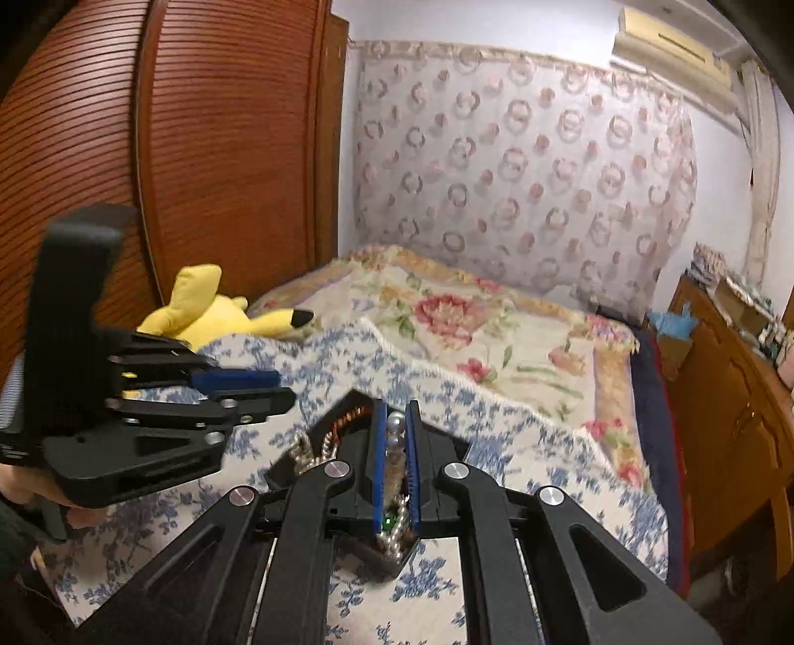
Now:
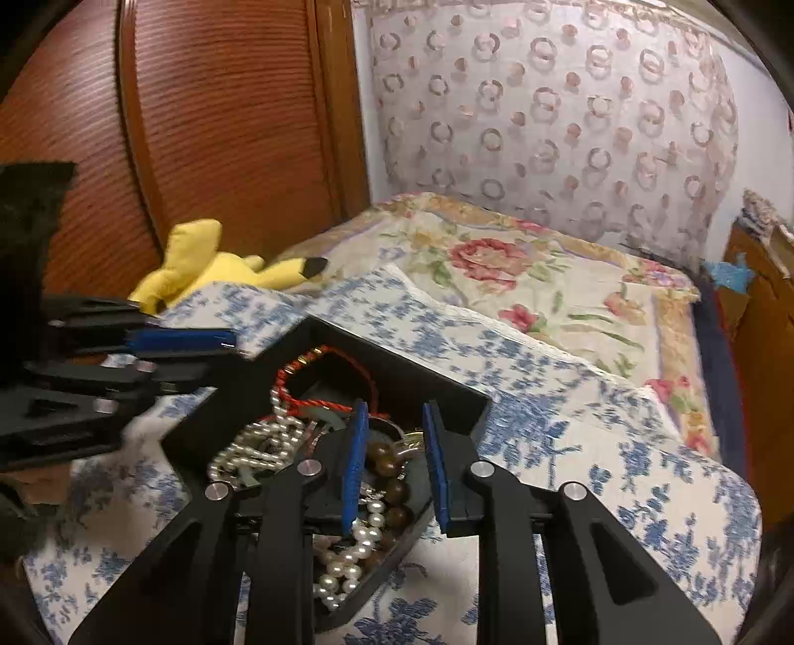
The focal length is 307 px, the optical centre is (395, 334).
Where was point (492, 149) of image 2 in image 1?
[457, 203]
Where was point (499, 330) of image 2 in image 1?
[457, 381]
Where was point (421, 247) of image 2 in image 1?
[389, 301]
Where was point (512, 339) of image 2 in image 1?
[468, 389]
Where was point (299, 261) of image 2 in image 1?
[290, 312]
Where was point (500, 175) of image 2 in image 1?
[462, 229]
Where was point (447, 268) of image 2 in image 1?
[412, 323]
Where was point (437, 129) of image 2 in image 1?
[409, 179]
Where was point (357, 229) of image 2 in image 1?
[331, 279]
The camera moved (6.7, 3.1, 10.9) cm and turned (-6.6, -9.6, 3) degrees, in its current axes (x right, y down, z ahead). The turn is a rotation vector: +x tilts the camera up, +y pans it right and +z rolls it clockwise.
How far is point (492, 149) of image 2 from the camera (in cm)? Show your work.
Same point in image 1: (457, 203)
Lens distortion: too large to triangulate
Depth by eye ≈ 150.6 cm
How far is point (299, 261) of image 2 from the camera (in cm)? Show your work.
Same point in image 1: (290, 312)
Lens distortion: small
Corrected for the turn = (290, 312) rotated by (6.6, 9.6, -3) degrees = (342, 282)
Parallax in x = 342 − 299 = 43 px
Pixels from centre = 342 − 395 = -53 px
Depth = (focal length × move right − pixels from centre × move ahead) / parallax = (307 × 6.7 − (-53) × 10.9) / 43 = (2056.9 − (-577.7)) / 43 = 2634.6 / 43 = 61.3 cm
